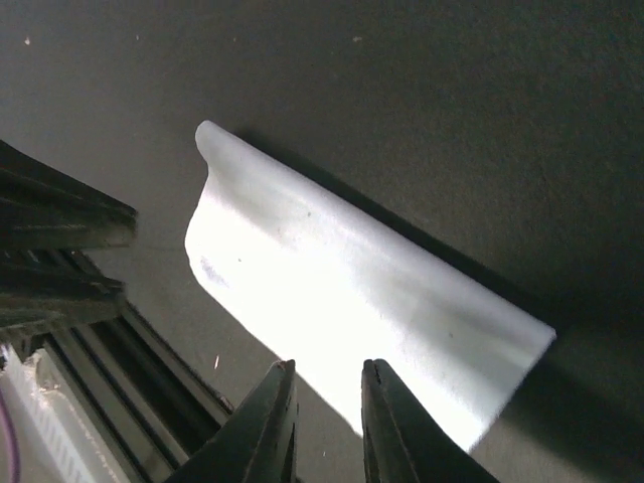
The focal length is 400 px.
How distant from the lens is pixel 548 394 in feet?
0.329

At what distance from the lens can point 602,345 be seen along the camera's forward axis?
9.3cm

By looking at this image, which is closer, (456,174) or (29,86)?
(456,174)

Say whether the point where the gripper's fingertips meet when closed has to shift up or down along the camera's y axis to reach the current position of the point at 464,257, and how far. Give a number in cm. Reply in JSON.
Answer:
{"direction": "up", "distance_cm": 2.9}

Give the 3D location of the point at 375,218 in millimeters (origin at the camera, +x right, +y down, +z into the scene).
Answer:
(19, -8, 127)

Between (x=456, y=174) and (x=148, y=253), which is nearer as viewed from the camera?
(x=456, y=174)

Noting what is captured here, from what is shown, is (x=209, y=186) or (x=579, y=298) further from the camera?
(x=209, y=186)

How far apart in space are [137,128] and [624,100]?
0.683 ft

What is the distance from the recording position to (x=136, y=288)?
220 millimetres

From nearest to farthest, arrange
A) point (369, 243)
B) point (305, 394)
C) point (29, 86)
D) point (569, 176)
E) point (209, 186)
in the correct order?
point (569, 176)
point (369, 243)
point (305, 394)
point (209, 186)
point (29, 86)

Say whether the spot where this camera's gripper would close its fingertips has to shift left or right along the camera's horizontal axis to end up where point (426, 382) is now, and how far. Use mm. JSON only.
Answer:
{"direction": "right", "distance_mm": 29}

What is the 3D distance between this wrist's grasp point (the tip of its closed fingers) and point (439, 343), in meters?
0.036

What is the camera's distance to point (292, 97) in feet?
0.476

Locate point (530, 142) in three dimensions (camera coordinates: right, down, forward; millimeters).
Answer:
(54, -26, 100)

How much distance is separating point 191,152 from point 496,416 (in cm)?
15.9

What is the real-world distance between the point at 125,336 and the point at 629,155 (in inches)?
9.61

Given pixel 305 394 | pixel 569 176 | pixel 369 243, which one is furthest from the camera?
pixel 305 394

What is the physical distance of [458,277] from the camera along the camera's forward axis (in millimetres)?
111

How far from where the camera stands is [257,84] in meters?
0.155

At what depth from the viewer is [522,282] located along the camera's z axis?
102mm

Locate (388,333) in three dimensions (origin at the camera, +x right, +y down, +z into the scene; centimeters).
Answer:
(2.2, 2.8, 12.3)

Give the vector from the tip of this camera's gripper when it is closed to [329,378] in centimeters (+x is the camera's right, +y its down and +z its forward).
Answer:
(0.1, 1.5, 4.4)

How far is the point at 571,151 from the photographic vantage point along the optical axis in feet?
0.310

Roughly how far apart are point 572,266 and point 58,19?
0.329 metres

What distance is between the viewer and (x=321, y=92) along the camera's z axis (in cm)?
13.7

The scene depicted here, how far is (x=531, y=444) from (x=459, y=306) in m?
0.041

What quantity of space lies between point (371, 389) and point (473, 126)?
0.075 metres
